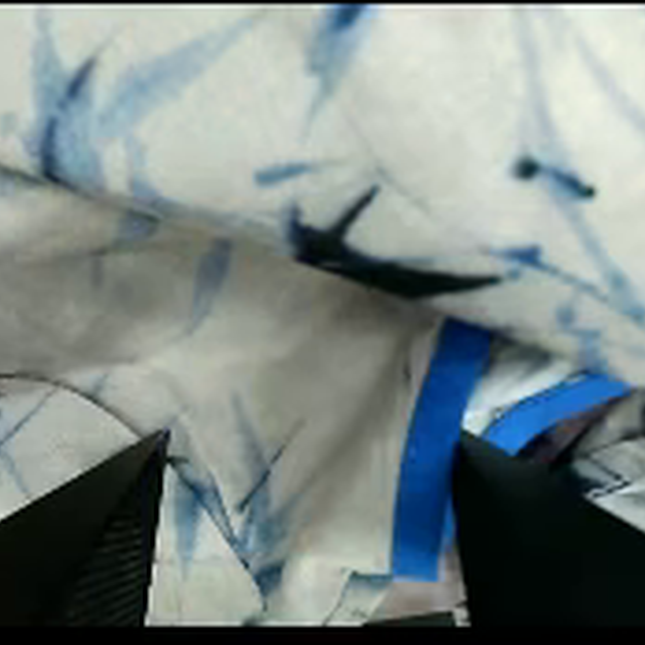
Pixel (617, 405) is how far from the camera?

6.8 inches

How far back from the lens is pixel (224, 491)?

7.1 inches

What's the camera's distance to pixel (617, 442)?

6.9 inches

